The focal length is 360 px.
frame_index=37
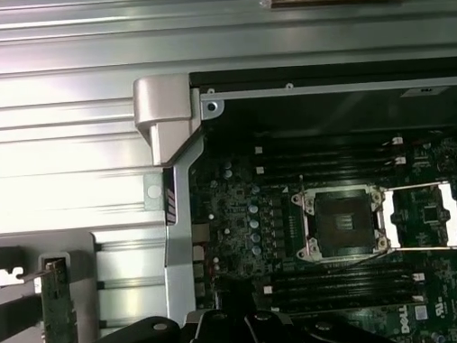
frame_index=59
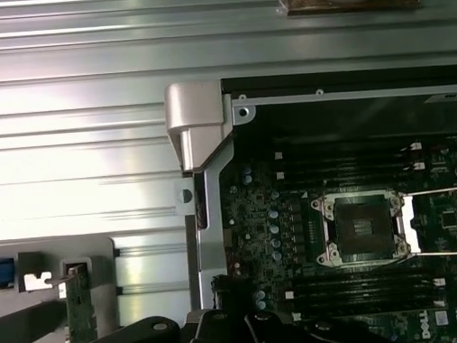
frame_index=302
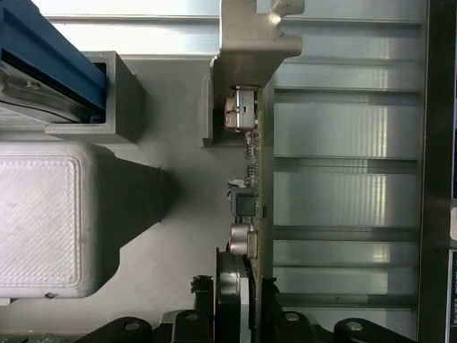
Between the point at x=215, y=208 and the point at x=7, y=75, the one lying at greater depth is the point at x=215, y=208.
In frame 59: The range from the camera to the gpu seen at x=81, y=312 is 11.8 inches.
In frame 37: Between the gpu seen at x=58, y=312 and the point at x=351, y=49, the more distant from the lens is the point at x=351, y=49.
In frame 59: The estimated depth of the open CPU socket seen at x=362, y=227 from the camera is 14.4 inches.
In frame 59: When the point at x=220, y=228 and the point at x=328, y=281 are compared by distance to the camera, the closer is the point at x=220, y=228.
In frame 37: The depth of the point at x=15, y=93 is 15.5 inches.
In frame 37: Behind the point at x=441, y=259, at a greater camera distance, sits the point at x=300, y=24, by 2.2 inches.
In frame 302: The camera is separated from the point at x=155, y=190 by 6.4 inches.
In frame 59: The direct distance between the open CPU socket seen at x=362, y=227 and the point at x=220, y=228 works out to 7.8 inches.
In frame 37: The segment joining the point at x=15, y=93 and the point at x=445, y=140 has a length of 18.8 inches.
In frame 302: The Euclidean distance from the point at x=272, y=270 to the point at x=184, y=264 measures 2.0 inches.
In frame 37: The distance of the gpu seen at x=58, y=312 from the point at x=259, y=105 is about 9.6 inches.
